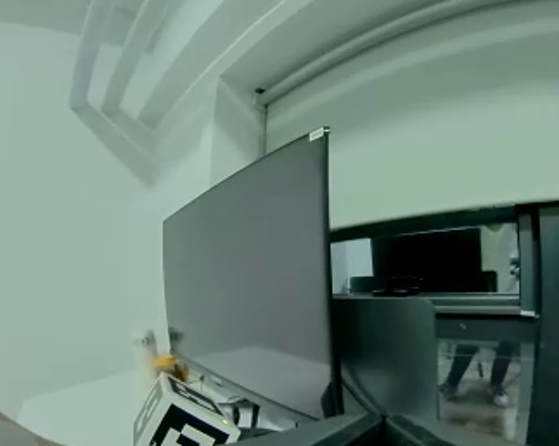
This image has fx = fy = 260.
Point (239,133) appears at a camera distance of 108.4 centimetres.
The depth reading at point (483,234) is 53.0 centimetres.
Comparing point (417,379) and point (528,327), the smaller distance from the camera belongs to point (417,379).
